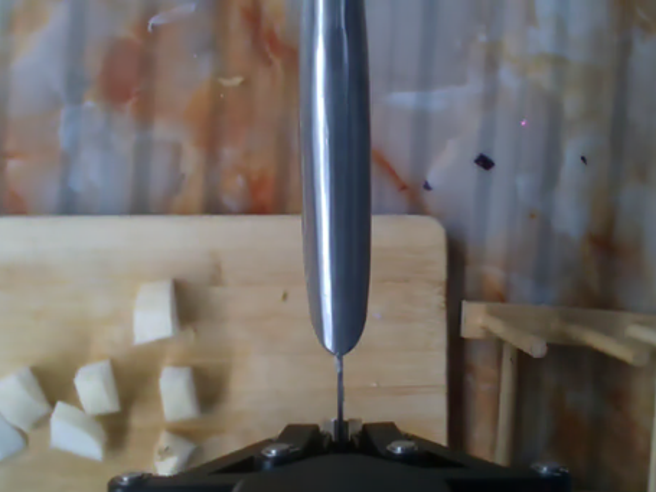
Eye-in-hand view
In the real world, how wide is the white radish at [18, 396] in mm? 24
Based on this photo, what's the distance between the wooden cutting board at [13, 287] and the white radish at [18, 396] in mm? 59
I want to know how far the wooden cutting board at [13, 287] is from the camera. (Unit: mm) 355
